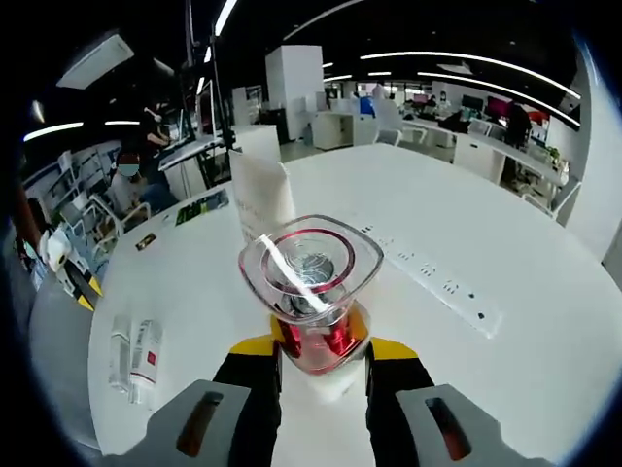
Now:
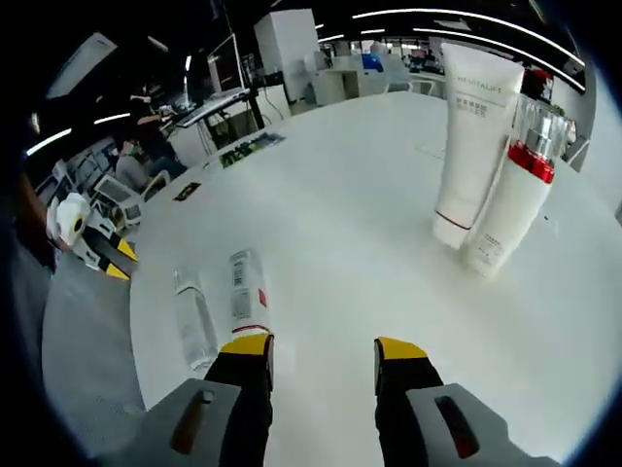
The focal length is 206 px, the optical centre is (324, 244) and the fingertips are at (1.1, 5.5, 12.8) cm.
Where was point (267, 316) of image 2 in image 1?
[154, 371]
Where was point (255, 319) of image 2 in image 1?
[141, 371]
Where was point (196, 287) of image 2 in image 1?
[124, 335]
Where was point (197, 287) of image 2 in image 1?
[125, 335]
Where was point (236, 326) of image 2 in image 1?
[132, 371]
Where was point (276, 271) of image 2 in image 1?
[175, 338]
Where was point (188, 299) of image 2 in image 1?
[116, 342]
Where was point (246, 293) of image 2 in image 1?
[140, 352]
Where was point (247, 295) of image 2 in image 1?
[140, 353]
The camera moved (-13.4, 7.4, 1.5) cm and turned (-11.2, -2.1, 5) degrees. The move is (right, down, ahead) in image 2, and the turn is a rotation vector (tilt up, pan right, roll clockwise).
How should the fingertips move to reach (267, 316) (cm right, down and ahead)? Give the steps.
Same point in image 1: (154, 371)
Lens distortion: too large to triangulate
Depth by eye ≈ 16.1 cm
Right of the camera ≈ -4.7 cm
Down from the camera ≈ 6.1 cm
Offset = (right, down, depth) − fingertips = (-4.7, 6.1, 16.1) − (1.1, 5.5, 12.8) = (-5.8, 0.6, 3.3) cm
Between the fingers? no
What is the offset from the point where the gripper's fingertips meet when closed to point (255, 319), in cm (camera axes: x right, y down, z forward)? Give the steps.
Same point in image 1: (141, 371)
Lens distortion: too large to triangulate
Depth by eye ≈ 14.3 cm
Right of the camera ≈ -5.3 cm
Down from the camera ≈ 5.7 cm
Offset = (right, down, depth) − fingertips = (-5.3, 5.7, 14.3) − (1.1, 5.5, 12.8) = (-6.4, 0.2, 1.5) cm
Between the fingers? no
